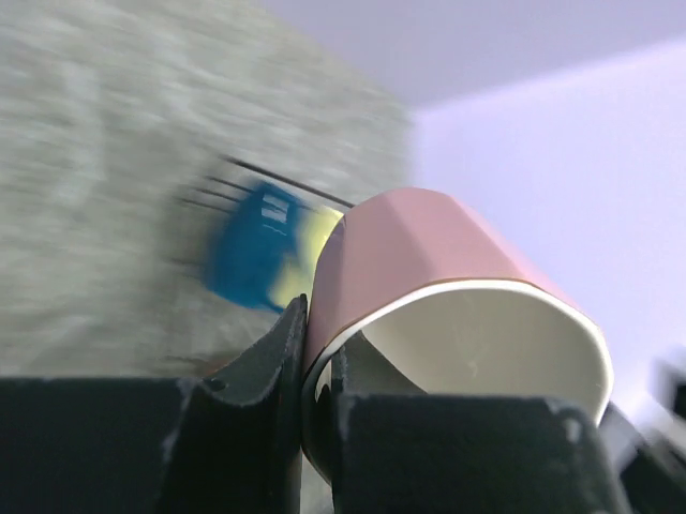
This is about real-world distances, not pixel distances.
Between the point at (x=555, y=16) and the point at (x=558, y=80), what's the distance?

185 mm

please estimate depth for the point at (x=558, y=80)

772 mm

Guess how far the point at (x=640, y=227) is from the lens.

704 mm

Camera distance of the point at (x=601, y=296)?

737 mm

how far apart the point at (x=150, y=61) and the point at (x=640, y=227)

773 mm

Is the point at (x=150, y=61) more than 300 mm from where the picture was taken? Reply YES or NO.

YES

